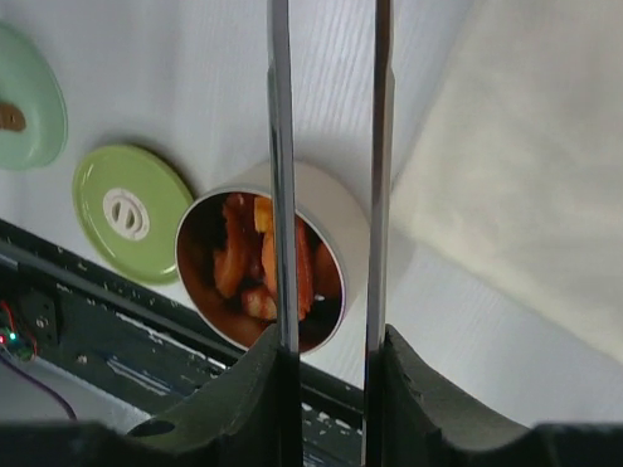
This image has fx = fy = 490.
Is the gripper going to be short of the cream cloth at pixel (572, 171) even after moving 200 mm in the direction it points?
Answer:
No.
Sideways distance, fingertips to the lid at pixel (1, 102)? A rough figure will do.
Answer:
Left: 24 cm.
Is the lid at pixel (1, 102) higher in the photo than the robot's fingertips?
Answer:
Yes.
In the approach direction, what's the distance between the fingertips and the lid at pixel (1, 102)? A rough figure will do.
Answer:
24 cm.
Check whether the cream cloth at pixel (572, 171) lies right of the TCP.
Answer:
Yes.
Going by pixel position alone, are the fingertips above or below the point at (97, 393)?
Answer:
Above.
